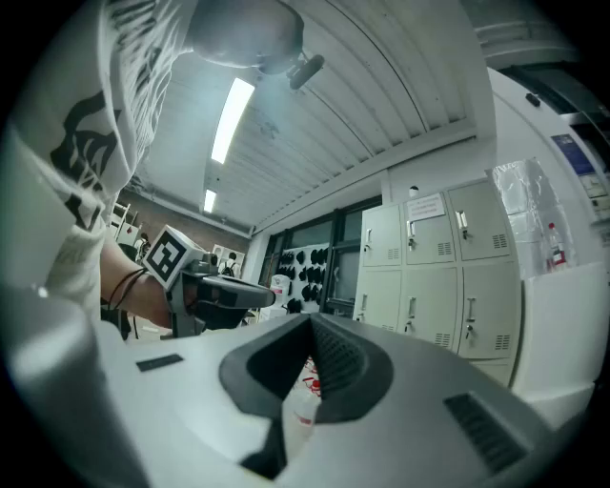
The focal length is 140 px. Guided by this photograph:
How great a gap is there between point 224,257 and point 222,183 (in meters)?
2.475

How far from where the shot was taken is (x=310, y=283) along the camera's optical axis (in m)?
2.435

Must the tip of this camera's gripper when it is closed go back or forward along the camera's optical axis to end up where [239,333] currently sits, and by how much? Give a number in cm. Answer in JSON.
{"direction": "back", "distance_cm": 3.8}

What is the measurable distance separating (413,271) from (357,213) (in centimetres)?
169.7

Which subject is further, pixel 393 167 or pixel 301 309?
pixel 301 309

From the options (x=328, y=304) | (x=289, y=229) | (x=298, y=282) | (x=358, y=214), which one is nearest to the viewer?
(x=328, y=304)

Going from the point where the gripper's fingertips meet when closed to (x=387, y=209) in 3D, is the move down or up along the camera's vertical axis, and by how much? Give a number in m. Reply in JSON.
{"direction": "up", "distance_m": 0.294}

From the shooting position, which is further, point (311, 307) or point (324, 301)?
point (311, 307)

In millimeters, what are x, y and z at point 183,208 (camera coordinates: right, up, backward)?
(-3901, 1095, -3536)

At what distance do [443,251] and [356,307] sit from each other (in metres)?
0.603

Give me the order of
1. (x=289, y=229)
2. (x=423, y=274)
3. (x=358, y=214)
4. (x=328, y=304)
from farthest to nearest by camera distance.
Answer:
(x=289, y=229) → (x=358, y=214) → (x=328, y=304) → (x=423, y=274)

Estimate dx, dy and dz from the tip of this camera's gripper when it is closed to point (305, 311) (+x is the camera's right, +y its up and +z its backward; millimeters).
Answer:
(-68, -1092, -2199)

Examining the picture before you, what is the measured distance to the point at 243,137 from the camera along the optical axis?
5.311 ft

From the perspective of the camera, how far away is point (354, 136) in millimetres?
1419

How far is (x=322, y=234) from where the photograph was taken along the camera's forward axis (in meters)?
2.712

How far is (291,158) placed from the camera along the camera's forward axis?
1.912m

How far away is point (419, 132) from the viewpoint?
1.114 meters

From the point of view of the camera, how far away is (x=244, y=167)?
2.190 metres

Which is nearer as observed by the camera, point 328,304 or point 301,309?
point 328,304

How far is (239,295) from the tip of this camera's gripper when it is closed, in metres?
0.115

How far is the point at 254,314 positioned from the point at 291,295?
1120 millimetres

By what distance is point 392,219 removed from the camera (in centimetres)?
87.0

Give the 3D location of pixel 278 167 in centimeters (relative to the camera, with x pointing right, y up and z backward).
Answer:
(-49.7, 122.2, -211.5)

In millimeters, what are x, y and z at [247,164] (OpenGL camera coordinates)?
(-1044, 1325, -2115)

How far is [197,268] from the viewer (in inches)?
6.86

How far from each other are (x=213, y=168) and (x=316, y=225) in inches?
91.98

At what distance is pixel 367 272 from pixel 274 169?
211.2cm
